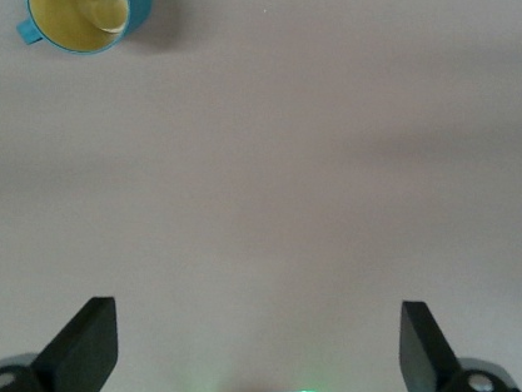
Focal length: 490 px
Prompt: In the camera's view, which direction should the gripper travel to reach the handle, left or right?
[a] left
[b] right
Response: a

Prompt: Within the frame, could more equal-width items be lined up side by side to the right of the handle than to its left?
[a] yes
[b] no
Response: a

